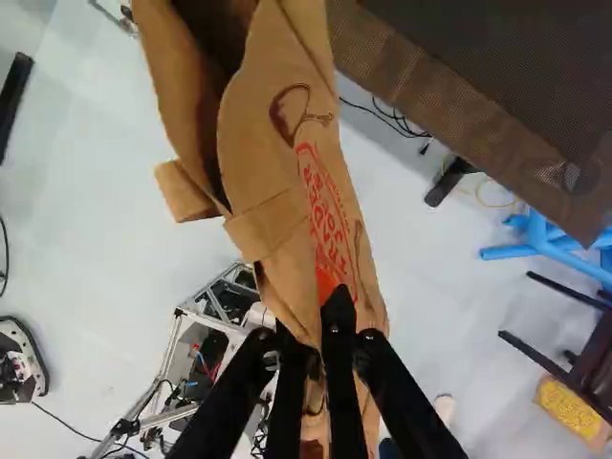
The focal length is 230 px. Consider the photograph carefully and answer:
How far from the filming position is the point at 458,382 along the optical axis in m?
1.34

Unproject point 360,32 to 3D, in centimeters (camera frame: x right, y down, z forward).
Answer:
(8.7, -40.1, 43.0)

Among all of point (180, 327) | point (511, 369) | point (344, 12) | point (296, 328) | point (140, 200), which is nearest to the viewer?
point (296, 328)

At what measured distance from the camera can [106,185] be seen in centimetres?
113.3

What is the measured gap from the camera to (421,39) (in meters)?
0.43

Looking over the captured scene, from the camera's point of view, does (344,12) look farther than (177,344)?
No

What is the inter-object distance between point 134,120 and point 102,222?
0.55 meters

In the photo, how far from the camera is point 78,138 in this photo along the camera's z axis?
3.555 ft

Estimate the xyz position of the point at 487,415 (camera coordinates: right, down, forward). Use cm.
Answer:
(107.5, 109.6, 137.7)

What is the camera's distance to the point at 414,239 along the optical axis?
3.864 ft

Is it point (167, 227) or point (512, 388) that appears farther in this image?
point (512, 388)

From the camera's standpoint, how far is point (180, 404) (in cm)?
77.0

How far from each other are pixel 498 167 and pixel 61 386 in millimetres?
2450

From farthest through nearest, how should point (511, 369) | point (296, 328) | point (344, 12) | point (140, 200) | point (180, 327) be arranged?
1. point (511, 369)
2. point (140, 200)
3. point (180, 327)
4. point (344, 12)
5. point (296, 328)

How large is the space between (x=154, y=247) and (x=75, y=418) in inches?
54.34

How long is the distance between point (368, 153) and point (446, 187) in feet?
1.33

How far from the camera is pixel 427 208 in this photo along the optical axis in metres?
1.15

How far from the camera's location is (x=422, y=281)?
1222 mm

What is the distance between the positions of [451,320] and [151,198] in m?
1.73

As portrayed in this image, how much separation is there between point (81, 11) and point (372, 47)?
1473 millimetres

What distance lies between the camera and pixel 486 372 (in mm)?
1323

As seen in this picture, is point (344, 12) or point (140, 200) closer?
point (344, 12)

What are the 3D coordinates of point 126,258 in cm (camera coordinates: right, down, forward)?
(-101.3, 10.3, 121.2)
